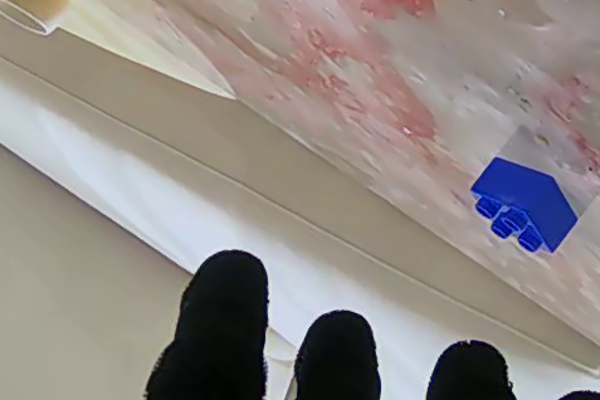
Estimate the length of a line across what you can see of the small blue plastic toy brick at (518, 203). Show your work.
Real size ≈ 4.1 cm
Endpoints: (476, 182), (569, 229)
Size in pixels = sqrt((569 - 476)^2 + (229 - 182)^2) = 104 px
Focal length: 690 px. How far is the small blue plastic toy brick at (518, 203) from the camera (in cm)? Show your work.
Distance = focal length * real size / size in pixels = 690 * 4.1 / 104 = 27.2 cm
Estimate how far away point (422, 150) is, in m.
0.345
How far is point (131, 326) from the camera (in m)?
0.521
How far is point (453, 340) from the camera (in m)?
0.454
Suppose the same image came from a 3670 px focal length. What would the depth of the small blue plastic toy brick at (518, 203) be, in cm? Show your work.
Distance = focal length * real size / size in pixels = 3670 * 4.1 / 104 = 144.7 cm
